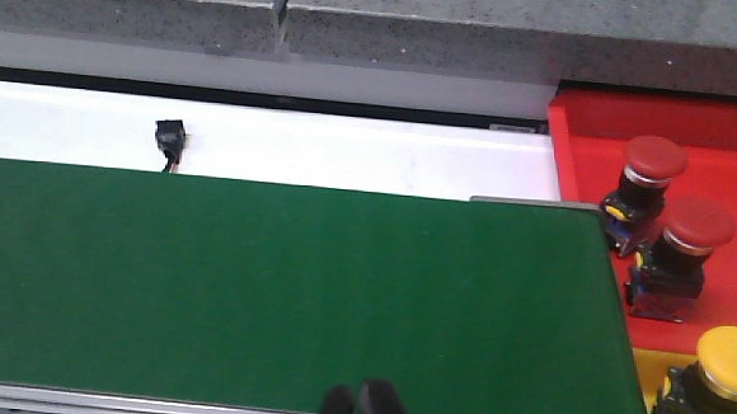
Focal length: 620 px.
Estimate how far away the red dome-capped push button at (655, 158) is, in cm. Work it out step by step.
Physical size ≈ 3.6 cm
Edge pixels: (625, 158), (686, 158)
Size in the image = 686 - 625 = 61 px
Depth = focal length * physical size / size in the image = 620 * 3.6 / 61 = 36.6 cm
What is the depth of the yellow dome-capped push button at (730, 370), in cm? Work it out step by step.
Physical size ≈ 3.5 cm
Edge pixels: (730, 327), (730, 399)
Size in the image = 399 - 327 = 72 px
Depth = focal length * physical size / size in the image = 620 * 3.5 / 72 = 30.1 cm
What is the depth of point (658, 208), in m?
0.414
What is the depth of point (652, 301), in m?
0.387
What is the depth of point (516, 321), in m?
0.310
